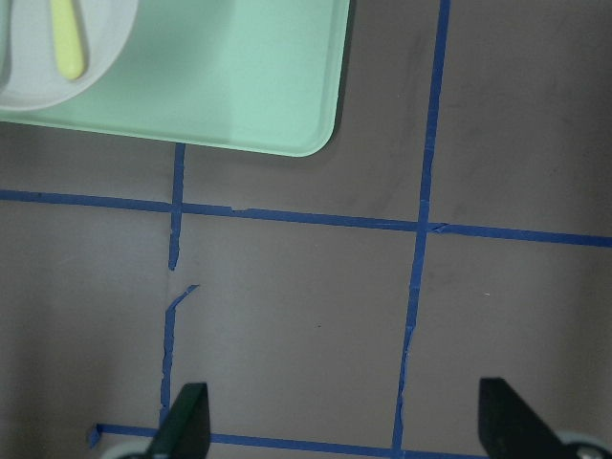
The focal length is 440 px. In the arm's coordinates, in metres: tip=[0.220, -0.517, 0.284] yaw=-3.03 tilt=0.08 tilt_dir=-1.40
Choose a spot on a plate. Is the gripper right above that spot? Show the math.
Plate: pixel (32, 85)
Going straight down, the gripper lands at: (324, 281)
Error right in the picture ≈ -0.278 m
Error up in the picture ≈ 0.199 m
Picture right, in the arm's axes = (cos(yaw), sin(yaw)) = (cos(-3.03), sin(-3.03)) = (-0.994, -0.111)
Picture up, in the arm's axes = (-sin(yaw), cos(yaw)) = (0.111, -0.994)
Move = error right × picture right + error up × picture up = -0.278 × (-0.994, -0.111) + 0.199 × (0.111, -0.994) = (0.298, -0.167) m
Target = tip + move = (0.220, -0.517) + (0.298, -0.167) = (0.518, -0.684) m
Length of the move = √(0.298² + (-0.167)²) = 0.342 m
Lined up (within 0.02 m)? 0.342 ≥ 0.02, so no
